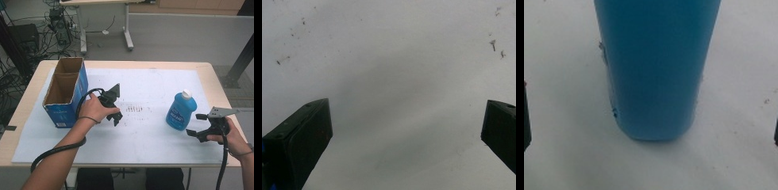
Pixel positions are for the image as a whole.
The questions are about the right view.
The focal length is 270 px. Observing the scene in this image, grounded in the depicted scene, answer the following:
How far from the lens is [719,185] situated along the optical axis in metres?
0.151

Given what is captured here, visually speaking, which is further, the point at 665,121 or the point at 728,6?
the point at 728,6

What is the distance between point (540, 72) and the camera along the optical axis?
195 mm

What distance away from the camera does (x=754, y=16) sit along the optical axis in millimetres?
211

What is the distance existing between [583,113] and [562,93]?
0.023 meters

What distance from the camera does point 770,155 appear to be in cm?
15.8

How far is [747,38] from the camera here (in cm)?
20.0

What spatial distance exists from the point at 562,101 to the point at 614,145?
49 mm

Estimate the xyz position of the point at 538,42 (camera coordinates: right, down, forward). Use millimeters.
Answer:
(-91, -42, 210)

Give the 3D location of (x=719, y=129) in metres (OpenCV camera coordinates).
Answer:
(0.040, 0.020, 0.167)

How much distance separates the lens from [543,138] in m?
0.170

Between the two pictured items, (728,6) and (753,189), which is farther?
(728,6)

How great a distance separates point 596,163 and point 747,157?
0.086 metres

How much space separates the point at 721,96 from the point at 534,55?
141 mm

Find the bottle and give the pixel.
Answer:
(653, 33)

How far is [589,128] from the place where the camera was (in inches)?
6.76

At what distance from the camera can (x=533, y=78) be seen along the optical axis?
0.193 meters
